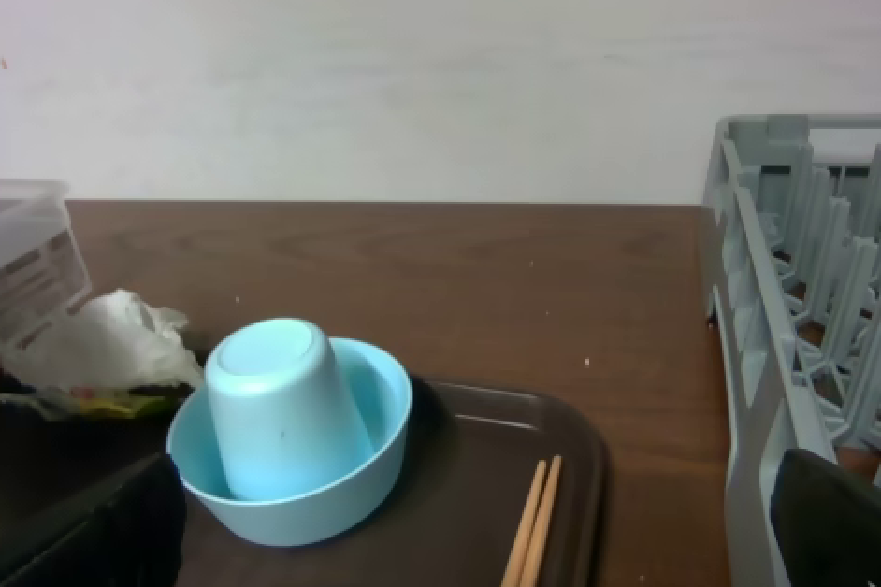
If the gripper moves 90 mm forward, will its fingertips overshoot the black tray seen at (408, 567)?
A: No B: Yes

A

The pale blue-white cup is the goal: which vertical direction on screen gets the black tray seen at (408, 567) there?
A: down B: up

B

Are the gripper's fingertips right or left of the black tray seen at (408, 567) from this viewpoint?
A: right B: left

A

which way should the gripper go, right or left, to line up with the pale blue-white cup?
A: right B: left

B

